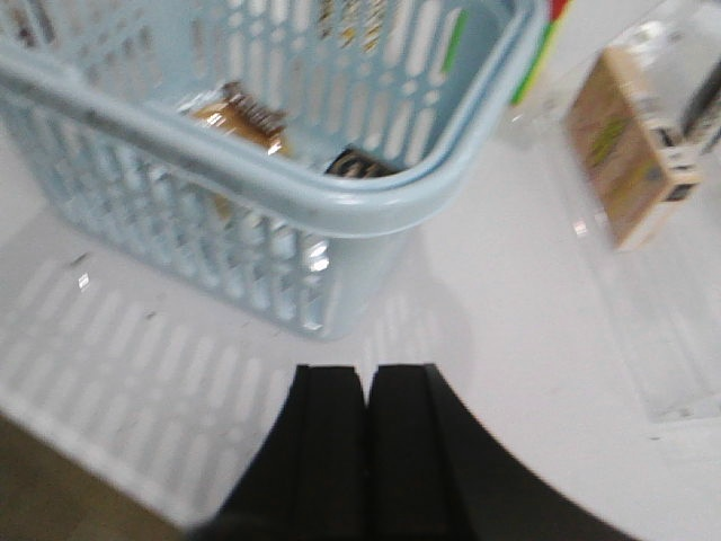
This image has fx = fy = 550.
### Find out if the spot at pixel 712,418 is farther than 24 in from the camera
(A) No (B) Yes
A

### Estimate the camera's range to the spot at pixel 691,131.
(A) 16.5 in (B) 32.5 in (C) 8.4 in (D) 4.3 in
A

### What is the true 3D distance from the spot at pixel 691,131 to the spot at pixel 316,299?
(A) 4.9 in (B) 7.7 in (C) 12.3 in (D) 19.4 in
C

### Is the spot at pixel 316,299 farther from the camera than the spot at pixel 456,418?
(A) Yes (B) No
A

